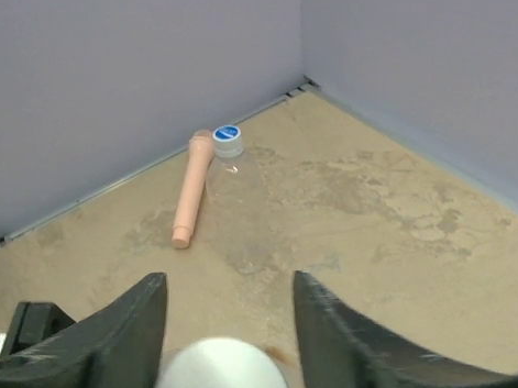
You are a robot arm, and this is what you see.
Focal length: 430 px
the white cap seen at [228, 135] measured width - 28 mm
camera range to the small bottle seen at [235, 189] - 491 mm
